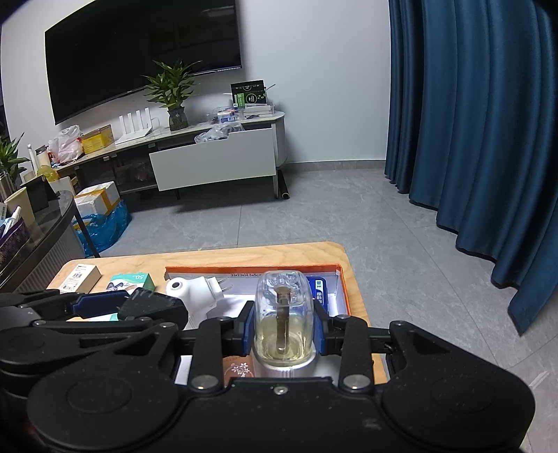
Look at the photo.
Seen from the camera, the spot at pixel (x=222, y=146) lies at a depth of 110.1cm.
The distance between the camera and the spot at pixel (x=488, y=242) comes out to 82.4cm.
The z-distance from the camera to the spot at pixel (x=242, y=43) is 113.9cm.
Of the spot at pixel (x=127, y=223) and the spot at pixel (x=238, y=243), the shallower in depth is the spot at pixel (x=238, y=243).
